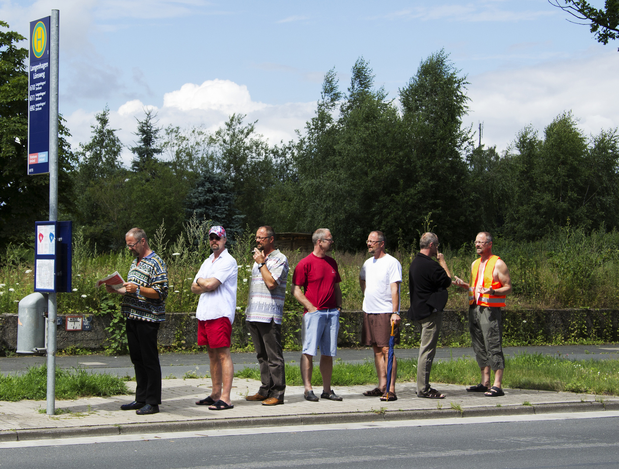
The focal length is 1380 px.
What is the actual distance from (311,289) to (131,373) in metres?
5.43

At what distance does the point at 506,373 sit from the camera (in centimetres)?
2000

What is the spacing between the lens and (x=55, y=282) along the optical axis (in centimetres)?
1396

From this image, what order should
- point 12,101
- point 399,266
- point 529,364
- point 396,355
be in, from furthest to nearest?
point 12,101 → point 396,355 → point 529,364 → point 399,266

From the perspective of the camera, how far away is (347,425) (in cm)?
1449

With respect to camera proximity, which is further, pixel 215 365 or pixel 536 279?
pixel 536 279

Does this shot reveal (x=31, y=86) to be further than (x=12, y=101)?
No

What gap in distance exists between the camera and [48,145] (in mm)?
14195

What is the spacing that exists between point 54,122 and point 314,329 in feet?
13.0

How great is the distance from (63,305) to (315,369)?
737 cm

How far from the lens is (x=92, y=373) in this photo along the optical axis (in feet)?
59.7

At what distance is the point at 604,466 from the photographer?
11102mm

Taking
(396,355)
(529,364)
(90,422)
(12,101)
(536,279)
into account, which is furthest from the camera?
(12,101)

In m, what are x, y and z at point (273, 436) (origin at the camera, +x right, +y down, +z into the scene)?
(-0.35, 1.95, 13.31)

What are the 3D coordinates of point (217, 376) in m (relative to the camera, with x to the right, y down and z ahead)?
(-1.03, 1.58, 15.35)

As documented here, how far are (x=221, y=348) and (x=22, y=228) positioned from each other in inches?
2254

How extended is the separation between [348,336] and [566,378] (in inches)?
404

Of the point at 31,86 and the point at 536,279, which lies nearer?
the point at 31,86

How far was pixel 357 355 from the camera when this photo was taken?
87.4ft

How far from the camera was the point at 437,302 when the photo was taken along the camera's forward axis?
16.6m

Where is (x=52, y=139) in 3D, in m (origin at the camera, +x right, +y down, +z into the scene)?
(-2.65, -0.98, 14.22)

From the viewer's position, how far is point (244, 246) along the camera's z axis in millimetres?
32469

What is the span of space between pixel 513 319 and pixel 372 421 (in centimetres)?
1806
